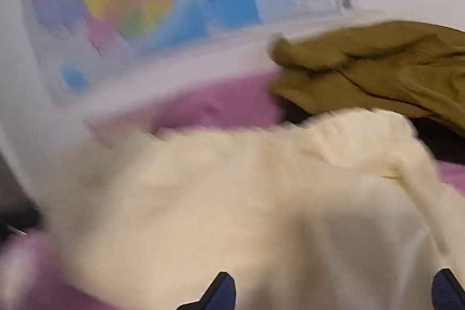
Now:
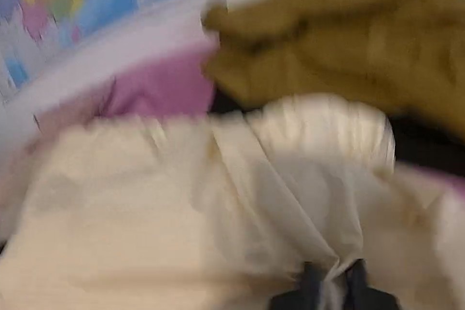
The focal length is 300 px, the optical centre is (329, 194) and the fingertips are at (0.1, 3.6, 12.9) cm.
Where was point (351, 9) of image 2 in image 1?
[385, 48]
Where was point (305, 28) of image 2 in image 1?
[352, 61]
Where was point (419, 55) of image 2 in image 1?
[433, 80]
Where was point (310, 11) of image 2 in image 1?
[355, 49]
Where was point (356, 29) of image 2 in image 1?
[390, 62]
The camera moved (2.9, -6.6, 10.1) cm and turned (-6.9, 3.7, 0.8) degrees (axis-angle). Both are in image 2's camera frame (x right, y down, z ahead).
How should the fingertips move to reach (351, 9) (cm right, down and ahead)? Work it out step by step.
Same point in image 1: (385, 48)
Lens distortion: too large to triangulate
Depth: about 25.6 cm
Right of the camera: about 2.2 cm
Down from the camera: about -18.3 cm
Offset = (right, down, depth) - fingertips = (2.2, -18.3, 25.6) - (0.1, 3.6, 12.9) = (2.1, -21.9, 12.7) cm
Between the fingers? no
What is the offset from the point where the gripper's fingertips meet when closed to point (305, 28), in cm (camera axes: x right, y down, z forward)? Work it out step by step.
Same point in image 1: (352, 61)
Lens distortion: too large to triangulate
Depth: about 26.6 cm
Right of the camera: about -2.4 cm
Down from the camera: about -16.6 cm
Offset = (right, down, depth) - fingertips = (-2.4, -16.6, 26.6) - (0.1, 3.6, 12.9) = (-2.5, -20.2, 13.7) cm
Between the fingers? no
